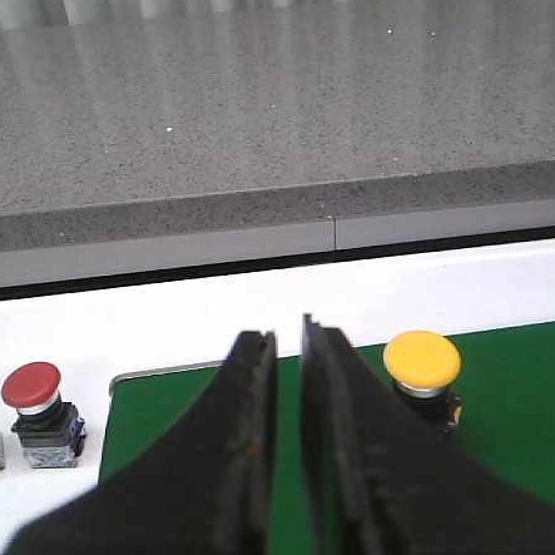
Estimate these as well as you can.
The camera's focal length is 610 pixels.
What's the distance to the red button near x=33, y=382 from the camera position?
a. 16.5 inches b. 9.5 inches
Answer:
a
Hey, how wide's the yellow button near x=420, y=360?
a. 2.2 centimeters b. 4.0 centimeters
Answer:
b
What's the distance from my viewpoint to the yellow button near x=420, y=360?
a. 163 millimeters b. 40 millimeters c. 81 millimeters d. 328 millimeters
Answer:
d
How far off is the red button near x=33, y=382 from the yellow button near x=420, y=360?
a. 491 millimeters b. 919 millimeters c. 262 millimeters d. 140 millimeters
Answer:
c
